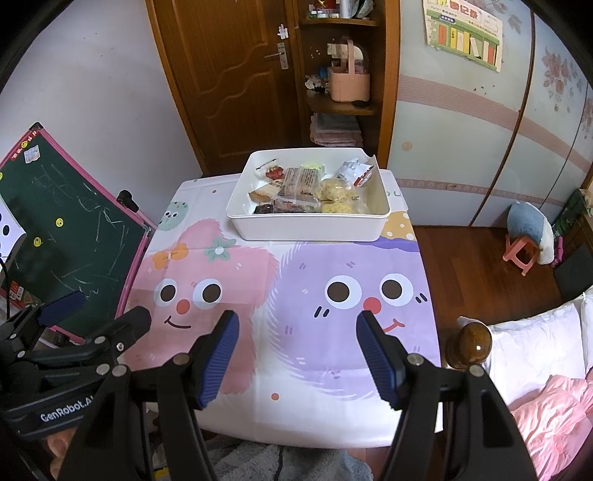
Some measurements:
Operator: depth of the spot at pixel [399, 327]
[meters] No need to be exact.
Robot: about 0.35 meters
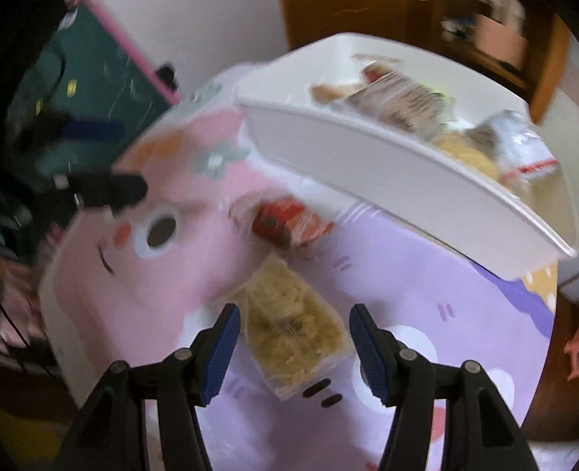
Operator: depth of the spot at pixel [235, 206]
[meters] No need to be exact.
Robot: about 0.22 meters
